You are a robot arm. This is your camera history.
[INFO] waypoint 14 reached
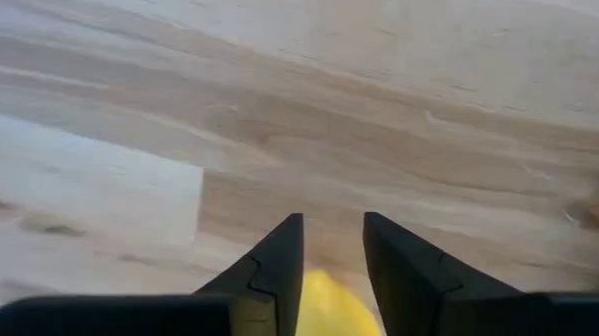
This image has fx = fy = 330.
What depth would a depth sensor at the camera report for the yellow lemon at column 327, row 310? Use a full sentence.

The camera sees the yellow lemon at column 327, row 310 at a depth of 15.3 centimeters.

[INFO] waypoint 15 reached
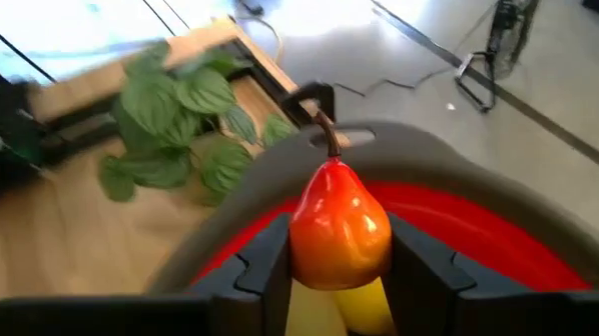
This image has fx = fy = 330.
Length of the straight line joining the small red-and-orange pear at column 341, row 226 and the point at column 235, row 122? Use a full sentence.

The straight-line distance between the small red-and-orange pear at column 341, row 226 and the point at column 235, row 122 is 29.1 centimeters.

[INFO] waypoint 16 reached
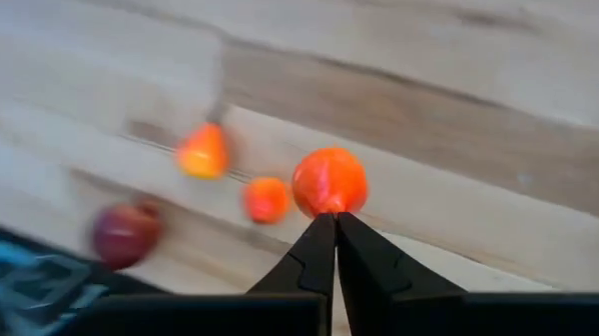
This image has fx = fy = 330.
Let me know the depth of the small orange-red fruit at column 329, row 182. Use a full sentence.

From the look of it, the small orange-red fruit at column 329, row 182 is 12.9 centimeters from the camera.

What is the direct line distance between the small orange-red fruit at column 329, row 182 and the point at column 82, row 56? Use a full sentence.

The small orange-red fruit at column 329, row 182 and the point at column 82, row 56 sit about 20.2 centimeters from each other.

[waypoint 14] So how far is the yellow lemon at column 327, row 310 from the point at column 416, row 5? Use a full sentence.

The vector from the yellow lemon at column 327, row 310 to the point at column 416, row 5 has a length of 13.3 centimeters.

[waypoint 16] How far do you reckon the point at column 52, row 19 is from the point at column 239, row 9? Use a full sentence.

The 3D distance between the point at column 52, row 19 and the point at column 239, row 9 comes to 13.5 centimeters.

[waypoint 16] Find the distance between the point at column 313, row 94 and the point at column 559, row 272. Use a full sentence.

As the crow flies, the point at column 313, row 94 to the point at column 559, row 272 is 18.7 centimeters.

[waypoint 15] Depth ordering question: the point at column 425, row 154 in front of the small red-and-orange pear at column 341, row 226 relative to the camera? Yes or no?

No.

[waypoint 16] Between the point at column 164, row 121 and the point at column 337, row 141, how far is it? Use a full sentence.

The real-world distance between the point at column 337, row 141 and the point at column 164, row 121 is approximately 12.0 centimeters.

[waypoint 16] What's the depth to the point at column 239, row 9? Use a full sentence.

Looking through the camera, the point at column 239, row 9 is about 18.3 centimeters away.

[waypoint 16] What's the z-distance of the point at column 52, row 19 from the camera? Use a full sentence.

From where the picture was taken, the point at column 52, row 19 is about 21.7 centimeters away.

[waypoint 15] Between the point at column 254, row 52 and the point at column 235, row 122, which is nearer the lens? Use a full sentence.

Between the point at column 235, row 122 and the point at column 254, row 52, the one closer to the camera is the point at column 235, row 122.

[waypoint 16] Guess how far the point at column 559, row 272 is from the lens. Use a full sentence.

In camera coordinates, the point at column 559, row 272 has a depth of 19.4 centimeters.

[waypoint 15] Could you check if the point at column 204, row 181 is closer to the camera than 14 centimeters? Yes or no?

No.

